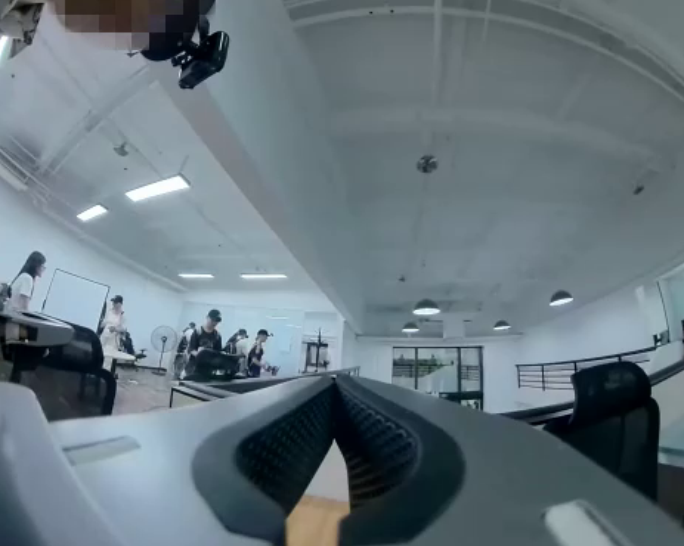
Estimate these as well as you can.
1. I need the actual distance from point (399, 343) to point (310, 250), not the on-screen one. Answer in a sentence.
The actual distance between point (399, 343) and point (310, 250) is close to 5.43 m.
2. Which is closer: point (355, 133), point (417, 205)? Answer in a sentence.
The nearer to the camera, of point (355, 133) and point (417, 205), is point (355, 133).
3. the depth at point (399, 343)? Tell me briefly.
Point (399, 343) is at a depth of 6.56 m.
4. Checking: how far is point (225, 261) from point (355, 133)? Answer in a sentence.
The direct distance between point (225, 261) and point (355, 133) works out to 5.33 m.
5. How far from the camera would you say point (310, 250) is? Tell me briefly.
The camera is separated from point (310, 250) by 2.12 m.
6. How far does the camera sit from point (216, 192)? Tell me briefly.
The camera's distance to point (216, 192) comes out to 3.35 m.
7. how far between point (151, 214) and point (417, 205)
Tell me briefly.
The Euclidean distance from point (151, 214) to point (417, 205) measures 5.40 m.
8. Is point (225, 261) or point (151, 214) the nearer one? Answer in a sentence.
In the comparison between point (225, 261) and point (151, 214), the closer to the camera is point (151, 214).
